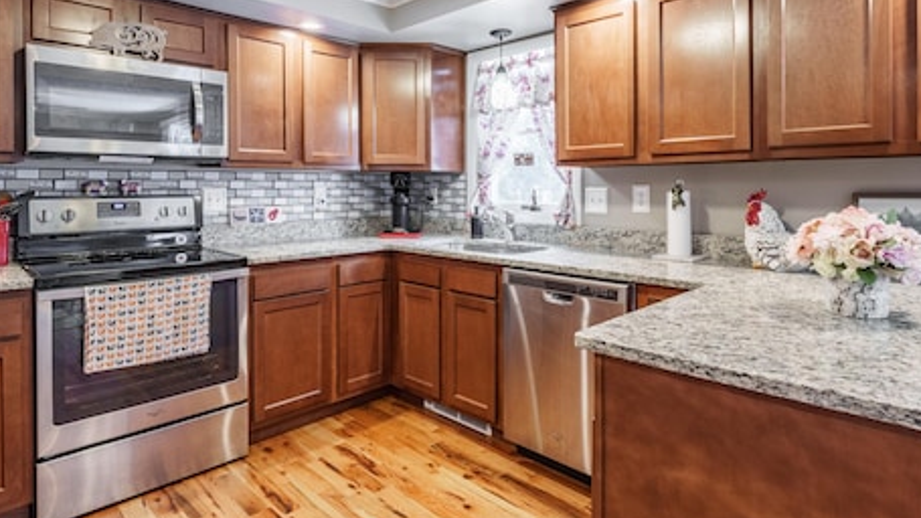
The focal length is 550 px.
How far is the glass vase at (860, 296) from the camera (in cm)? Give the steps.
Edge pixels: (829, 299), (890, 299)
Physical size ~ 14.5 cm
Size in pixels = 890 - 829 = 61 px
Depth = focal length * physical size / size in pixels = 550 * 14.5 / 61 = 130.7 cm
